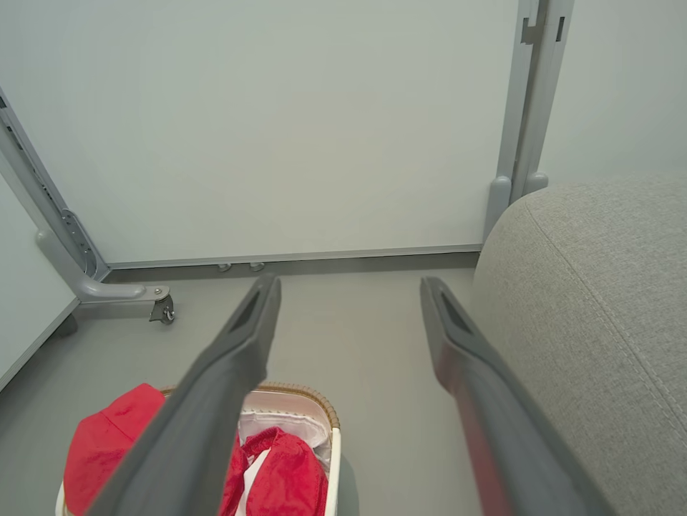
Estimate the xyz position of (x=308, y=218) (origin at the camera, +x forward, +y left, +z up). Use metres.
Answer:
(0.819, 0.080, 0.091)

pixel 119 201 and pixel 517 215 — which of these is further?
pixel 119 201

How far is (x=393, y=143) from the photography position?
71.3 cm

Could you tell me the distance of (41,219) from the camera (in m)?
0.745

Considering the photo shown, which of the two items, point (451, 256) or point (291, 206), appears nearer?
point (291, 206)

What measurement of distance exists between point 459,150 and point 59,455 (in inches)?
37.14

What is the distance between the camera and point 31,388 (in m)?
0.716

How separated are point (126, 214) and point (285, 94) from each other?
0.500m

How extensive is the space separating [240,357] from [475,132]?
0.719 metres

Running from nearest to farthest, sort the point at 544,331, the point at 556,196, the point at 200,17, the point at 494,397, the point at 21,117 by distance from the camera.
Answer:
the point at 494,397, the point at 544,331, the point at 556,196, the point at 200,17, the point at 21,117

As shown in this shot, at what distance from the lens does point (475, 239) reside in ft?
2.674

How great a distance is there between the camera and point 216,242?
87.7 centimetres

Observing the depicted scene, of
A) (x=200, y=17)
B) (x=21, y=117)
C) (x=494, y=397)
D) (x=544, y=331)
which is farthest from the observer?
(x=21, y=117)

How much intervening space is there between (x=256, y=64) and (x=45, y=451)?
2.642 feet

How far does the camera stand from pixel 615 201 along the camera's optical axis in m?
0.370

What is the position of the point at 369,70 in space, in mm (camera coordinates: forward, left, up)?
(647, -47, 334)

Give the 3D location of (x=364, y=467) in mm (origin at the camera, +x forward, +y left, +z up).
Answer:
(514, -34, -322)

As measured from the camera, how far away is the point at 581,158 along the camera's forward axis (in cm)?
70.0

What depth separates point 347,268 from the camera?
3.122ft

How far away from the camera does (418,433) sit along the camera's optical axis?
54.7cm

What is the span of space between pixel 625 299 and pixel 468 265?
631 millimetres

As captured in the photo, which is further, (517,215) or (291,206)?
(291,206)

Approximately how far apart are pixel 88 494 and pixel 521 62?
89.0 centimetres
